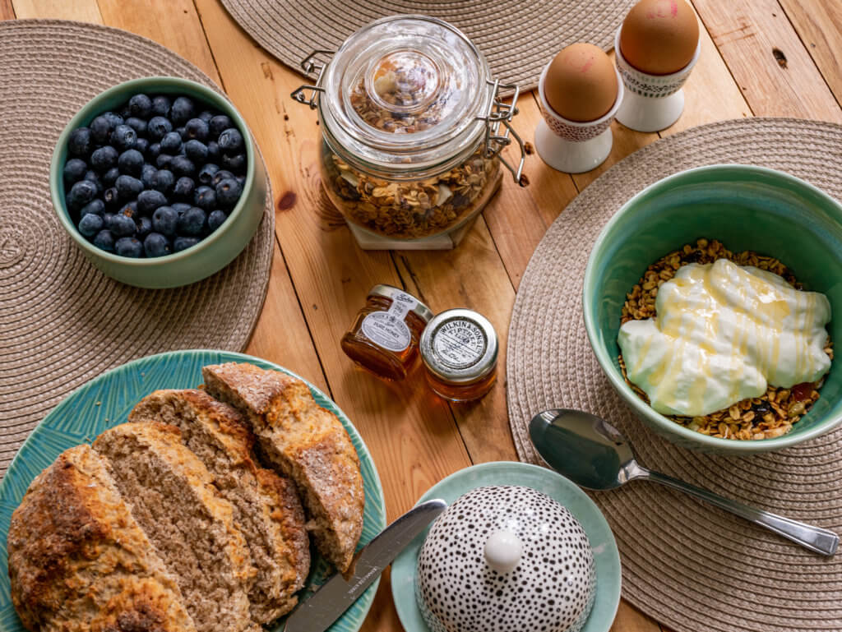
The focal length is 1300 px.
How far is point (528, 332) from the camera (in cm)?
76.0
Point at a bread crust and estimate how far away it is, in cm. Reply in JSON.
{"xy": [300, 450], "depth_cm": 68.0}
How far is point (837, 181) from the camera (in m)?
0.764
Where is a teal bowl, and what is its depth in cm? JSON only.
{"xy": [205, 248], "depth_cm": 74.2}
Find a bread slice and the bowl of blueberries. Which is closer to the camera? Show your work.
Bread slice: at (243, 492), depth ≈ 67.6 cm
Bowl of blueberries: at (158, 181), depth ≈ 75.1 cm
Depths: 67.6 < 75.1
Closer: bread slice
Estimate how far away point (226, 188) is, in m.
0.748
